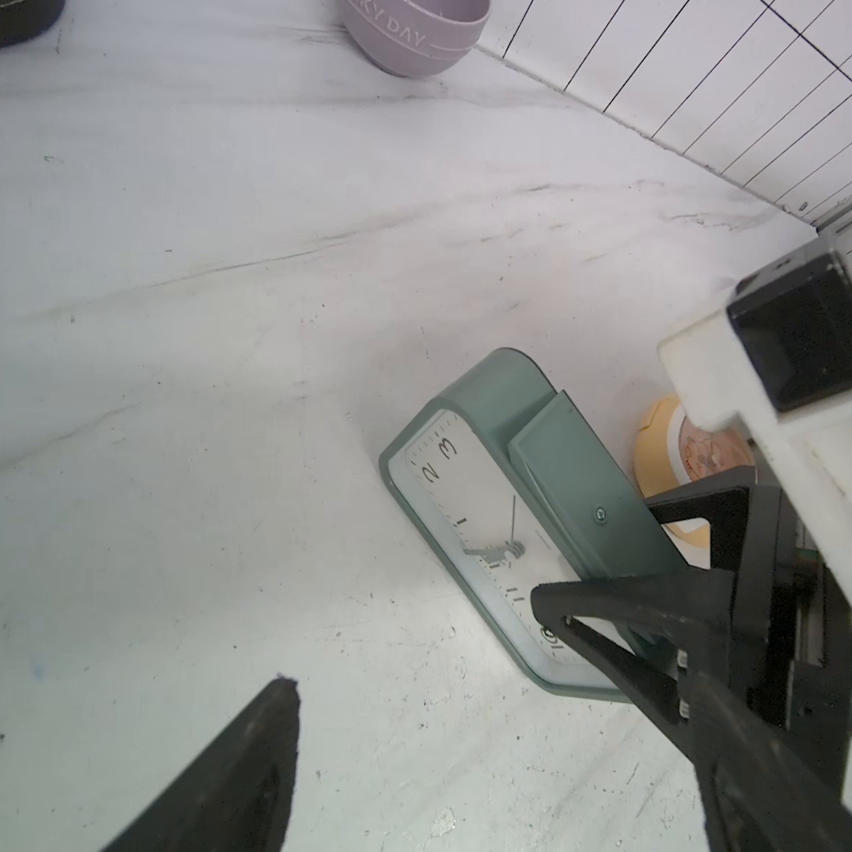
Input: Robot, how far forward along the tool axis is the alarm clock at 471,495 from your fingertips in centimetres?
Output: 11.6
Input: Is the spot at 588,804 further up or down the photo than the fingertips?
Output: Down
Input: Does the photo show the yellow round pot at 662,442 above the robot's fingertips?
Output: Yep
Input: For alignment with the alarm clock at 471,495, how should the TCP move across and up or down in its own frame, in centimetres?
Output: left: 0.5, down: 3.4
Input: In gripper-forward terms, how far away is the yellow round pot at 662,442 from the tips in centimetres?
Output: 22.1
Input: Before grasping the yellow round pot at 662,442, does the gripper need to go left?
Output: Nope
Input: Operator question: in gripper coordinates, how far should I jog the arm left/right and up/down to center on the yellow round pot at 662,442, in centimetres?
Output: right: 12.0, down: 6.6
